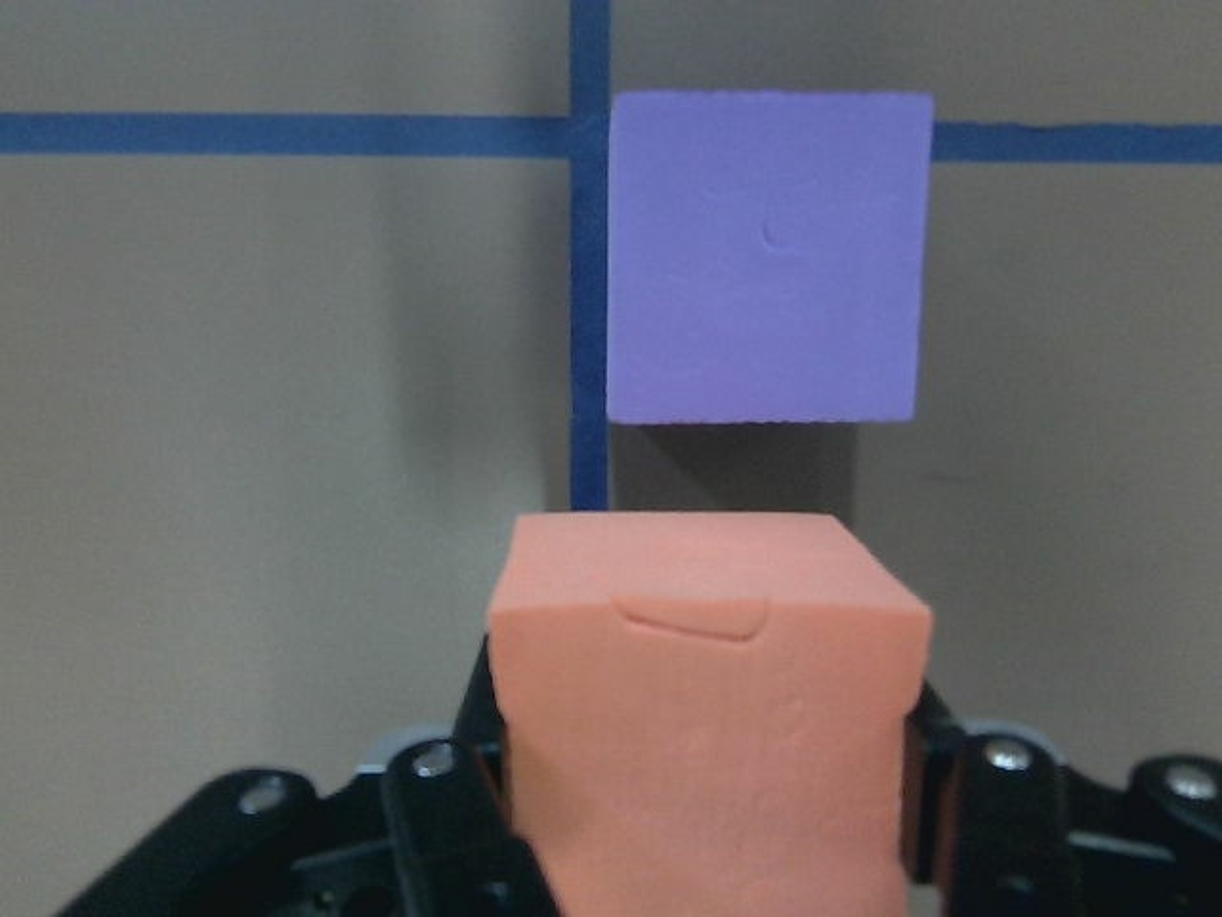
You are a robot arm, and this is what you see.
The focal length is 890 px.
what is distance of the orange block located at (707, 673) to the camera
(a) 0.122 meters
(b) 0.542 meters
(c) 0.257 meters
(d) 0.058 meters
Answer: a
Determine the physical width of the purple block located at (770, 209).
(a) 0.097 meters
(b) 0.058 meters
Answer: b
